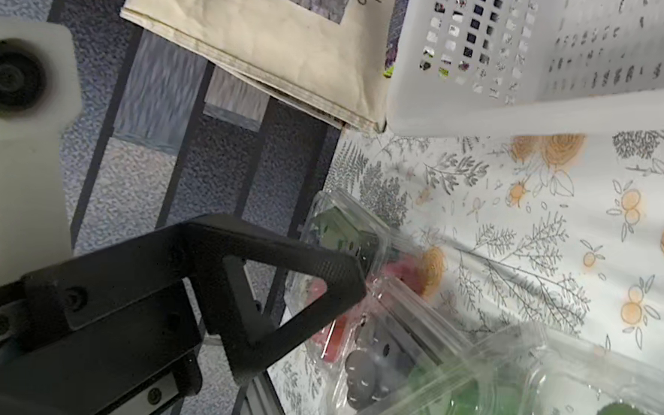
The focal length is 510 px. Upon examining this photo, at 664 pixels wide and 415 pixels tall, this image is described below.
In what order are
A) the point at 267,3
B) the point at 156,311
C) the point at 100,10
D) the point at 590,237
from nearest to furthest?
the point at 156,311 < the point at 590,237 < the point at 267,3 < the point at 100,10

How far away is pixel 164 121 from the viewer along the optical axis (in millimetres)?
758

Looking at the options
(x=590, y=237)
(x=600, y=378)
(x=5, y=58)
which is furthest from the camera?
(x=590, y=237)

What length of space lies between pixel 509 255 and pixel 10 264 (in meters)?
0.282

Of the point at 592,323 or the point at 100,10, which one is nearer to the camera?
the point at 592,323

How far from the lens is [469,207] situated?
0.412 m

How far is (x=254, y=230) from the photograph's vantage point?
0.694 ft

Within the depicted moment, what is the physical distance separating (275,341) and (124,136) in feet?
1.986

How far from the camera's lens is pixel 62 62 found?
0.175 meters

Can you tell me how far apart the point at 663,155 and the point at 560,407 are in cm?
14.9

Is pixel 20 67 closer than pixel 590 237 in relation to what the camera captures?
Yes

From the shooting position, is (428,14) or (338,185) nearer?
(428,14)

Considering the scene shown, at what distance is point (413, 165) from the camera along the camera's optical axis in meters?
0.523

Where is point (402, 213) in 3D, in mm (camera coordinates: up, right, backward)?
(-5, 76, -521)

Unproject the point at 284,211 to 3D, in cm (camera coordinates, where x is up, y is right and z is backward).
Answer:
(-0.5, -6.4, -82.5)

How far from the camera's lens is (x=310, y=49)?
2.034 feet

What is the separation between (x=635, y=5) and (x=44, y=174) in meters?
0.317

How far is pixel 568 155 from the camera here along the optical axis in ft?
1.041

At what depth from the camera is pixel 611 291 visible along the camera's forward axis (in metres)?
0.261

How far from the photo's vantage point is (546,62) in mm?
353

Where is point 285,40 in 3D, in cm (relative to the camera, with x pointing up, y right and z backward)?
(18.6, -4.9, -62.1)

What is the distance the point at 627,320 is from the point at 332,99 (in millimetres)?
449

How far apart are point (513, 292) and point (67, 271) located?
0.864ft
